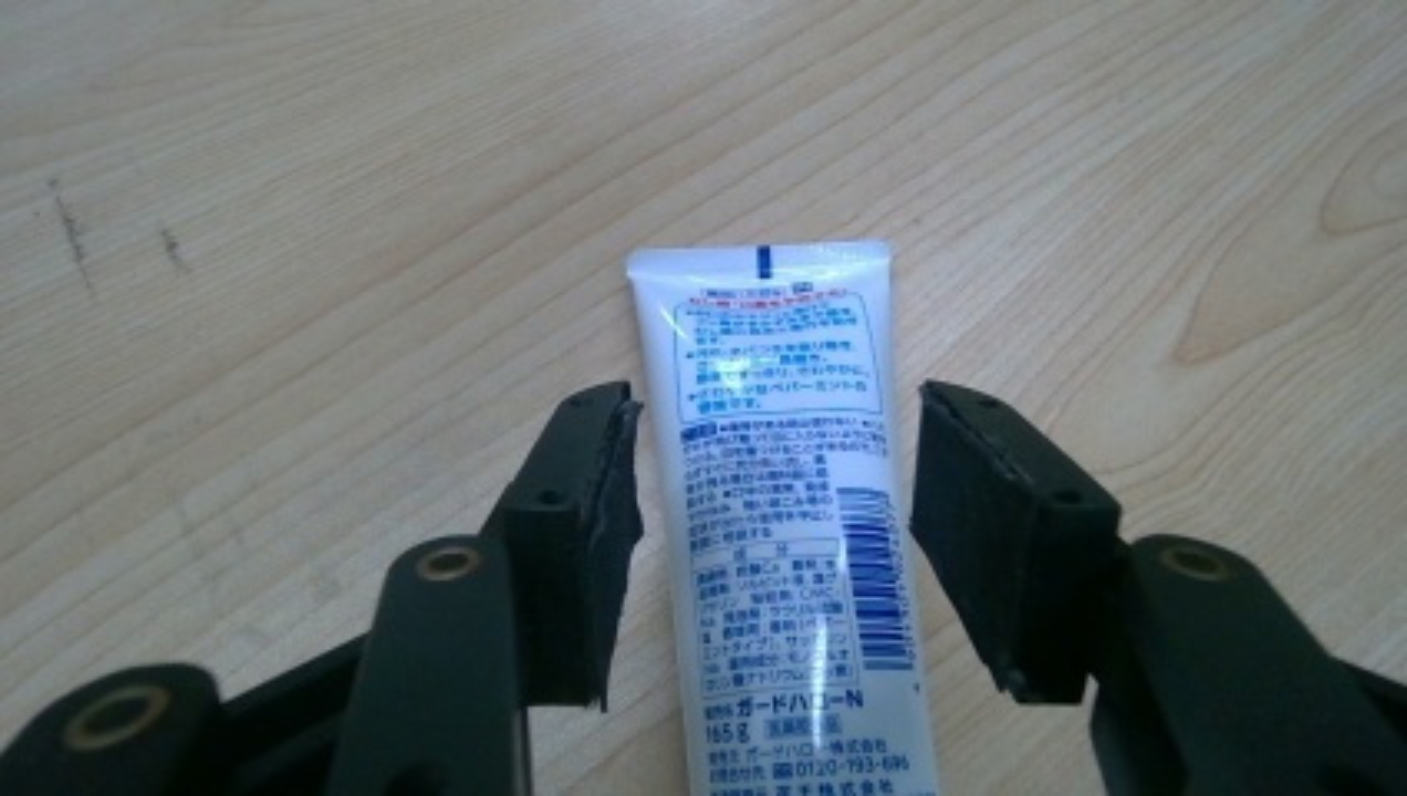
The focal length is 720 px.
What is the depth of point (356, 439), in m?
0.164
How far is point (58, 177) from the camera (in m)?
0.191
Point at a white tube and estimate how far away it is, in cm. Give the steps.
Location: (781, 535)
Opposite edges: (669, 533), (894, 512)
Apparent span = √((894 - 669)² + (533 - 512)²) = 226 px
True span ≈ 4.3 cm
Distance = focal length × true span / apparent span = 720 × 4.3 / 226 = 13.7 cm
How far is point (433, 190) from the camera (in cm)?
18.7
